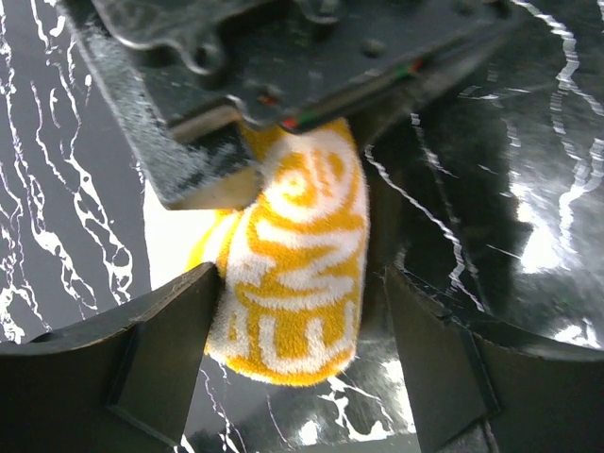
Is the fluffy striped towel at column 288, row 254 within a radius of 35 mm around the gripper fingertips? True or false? true
